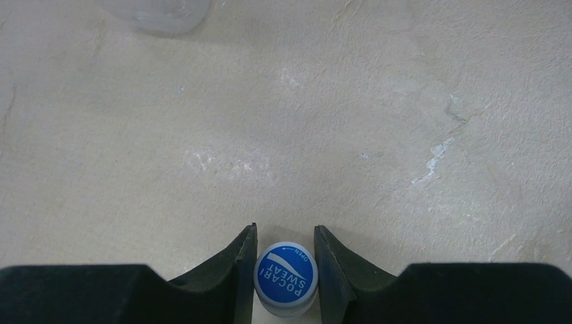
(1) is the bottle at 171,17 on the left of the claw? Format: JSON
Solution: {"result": true}
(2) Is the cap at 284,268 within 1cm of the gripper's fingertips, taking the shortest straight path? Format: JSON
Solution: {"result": false}
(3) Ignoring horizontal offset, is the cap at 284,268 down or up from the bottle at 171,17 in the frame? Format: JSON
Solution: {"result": "down"}
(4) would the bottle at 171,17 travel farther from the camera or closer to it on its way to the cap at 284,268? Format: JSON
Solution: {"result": "closer"}
